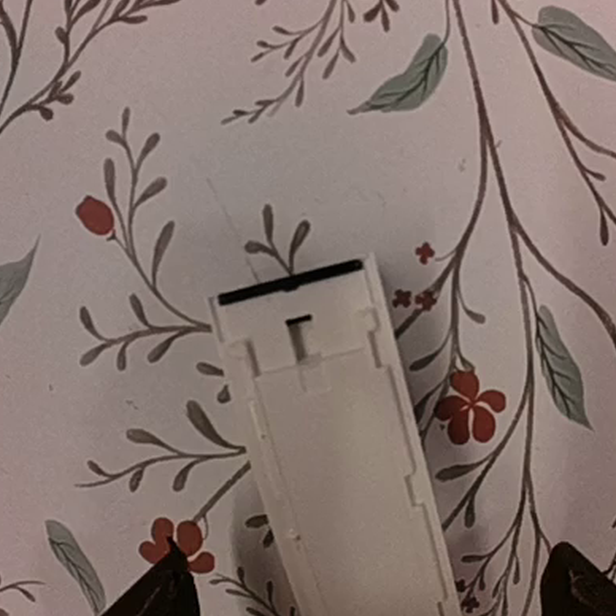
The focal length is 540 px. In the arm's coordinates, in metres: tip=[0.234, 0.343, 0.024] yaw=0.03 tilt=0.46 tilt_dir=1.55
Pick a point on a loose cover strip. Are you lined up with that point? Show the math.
Loose cover strip: at (327, 446)
Where the gripper would land: (368, 576)
Gap right in the image ~ -0.006 m
Gap up in the image ~ 0.028 m
Image right, in the arm's axes = (cos(yaw), sin(yaw)) = (cos(0.03), sin(0.03)) = (1.000, 0.030)
Image up, in the arm's axes = (-sin(yaw), cos(yaw)) = (-0.030, 1.000)
Move = gap right * image right + gap up * image up = -0.006 * (1.000, 0.030) + 0.028 * (-0.030, 1.000) = (-0.007, 0.028) m
New position = tip + move = (0.234, 0.343) + (-0.007, 0.028) = (0.227, 0.371) m
Length of the move = sqrt((-0.007)**2 + 0.028**2) = 0.029 m
Lined up (within 0.02 m)? 0.029 >= 0.02, so no
